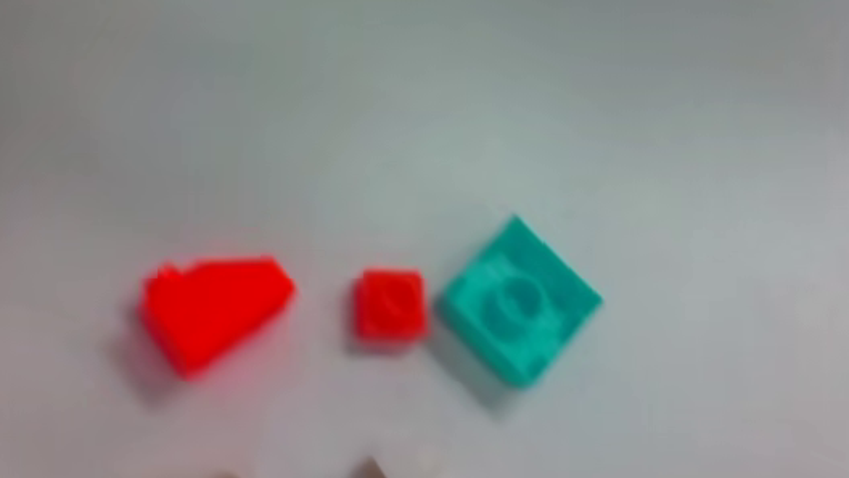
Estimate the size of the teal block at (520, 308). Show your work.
True span ≈ 3.2 cm
Edge pixels: (471, 261), (562, 348)
Span in the image = sqrt((562 - 471)^2 + (348 - 261)^2) = 126 px
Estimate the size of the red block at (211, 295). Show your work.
True span ≈ 3.2 cm
Edge pixels: (154, 336), (266, 258)
Span in the image = sqrt((266 - 154)^2 + (336 - 258)^2) = 136 px
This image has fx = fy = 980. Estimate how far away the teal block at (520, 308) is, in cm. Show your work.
Depth = focal length * true span / span in the image = 980 * 3.2 / 126 = 24.9 cm
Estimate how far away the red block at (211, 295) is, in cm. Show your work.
Depth = focal length * true span / span in the image = 980 * 3.2 / 136 = 23.1 cm
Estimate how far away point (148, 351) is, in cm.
23.5
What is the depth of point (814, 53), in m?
0.328
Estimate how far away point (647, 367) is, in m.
0.265
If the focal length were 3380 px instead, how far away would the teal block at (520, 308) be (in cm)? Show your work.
Depth = focal length * true span / span in the image = 3380 * 3.2 / 126 = 85.8 cm
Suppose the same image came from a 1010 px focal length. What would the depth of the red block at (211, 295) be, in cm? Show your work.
Depth = focal length * true span / span in the image = 1010 * 3.2 / 136 = 23.8 cm
